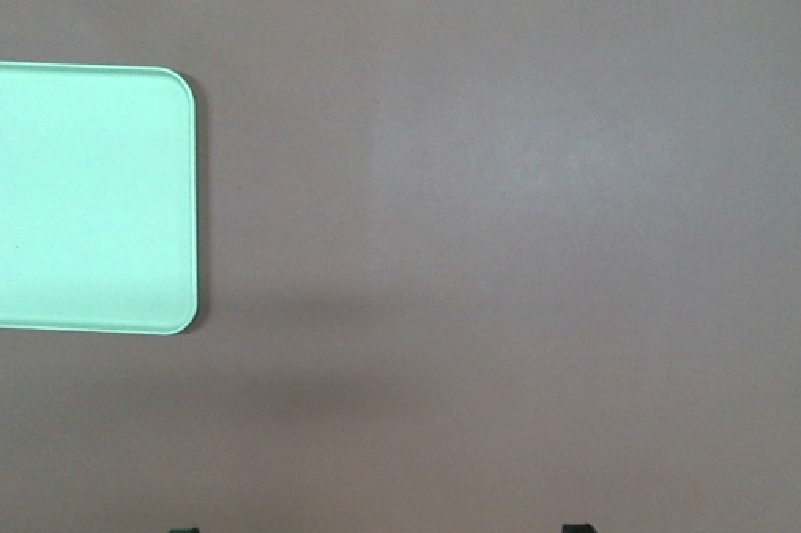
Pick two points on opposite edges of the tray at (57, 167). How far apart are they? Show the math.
Actual span ≈ 26.5 cm
Edges: (55, 65), (55, 328)
Span in the image = 328 − 65 = 263 px
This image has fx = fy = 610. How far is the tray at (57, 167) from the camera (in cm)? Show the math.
Distance from the camera = focal length × actual span ÷ span in the image = 610 × 26.5 ÷ 263 = 61.5 cm
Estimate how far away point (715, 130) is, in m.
0.595
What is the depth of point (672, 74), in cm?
58.8
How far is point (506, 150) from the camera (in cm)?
60.3
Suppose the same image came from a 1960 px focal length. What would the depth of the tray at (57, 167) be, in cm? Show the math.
Distance from the camera = focal length × actual span ÷ span in the image = 1960 × 26.5 ÷ 263 = 197.5 cm
